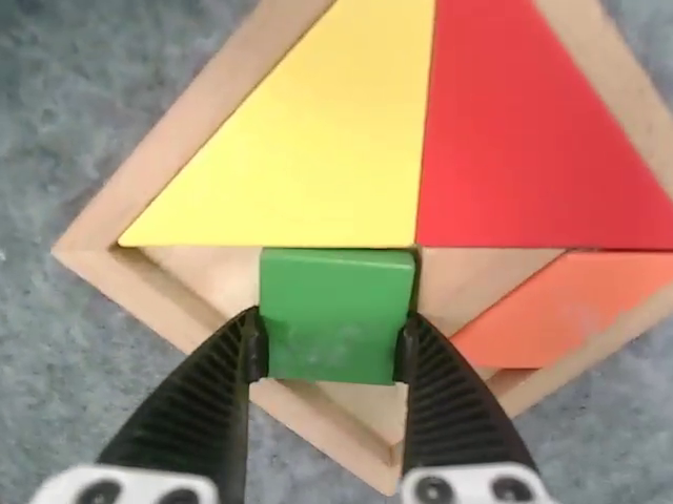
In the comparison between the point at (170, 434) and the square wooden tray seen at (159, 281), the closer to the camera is the point at (170, 434).
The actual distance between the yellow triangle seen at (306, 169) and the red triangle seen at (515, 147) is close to 5.1cm.
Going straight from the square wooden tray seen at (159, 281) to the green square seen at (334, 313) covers 4.9cm.
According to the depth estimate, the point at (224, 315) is 13.9cm from the camera.
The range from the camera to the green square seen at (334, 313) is 12.4cm.
